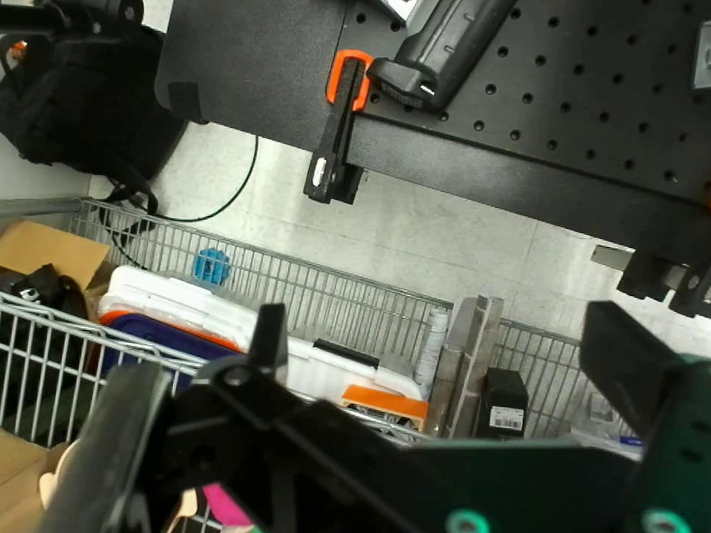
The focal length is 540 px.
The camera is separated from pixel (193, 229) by 116 cm.
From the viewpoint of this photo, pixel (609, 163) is 37 cm away.
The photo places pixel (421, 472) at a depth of 8 cm.
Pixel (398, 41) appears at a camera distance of 37 cm.
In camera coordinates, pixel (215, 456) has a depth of 12 cm.
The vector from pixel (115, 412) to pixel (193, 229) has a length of 111 cm.
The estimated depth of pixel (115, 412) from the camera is 10 cm.
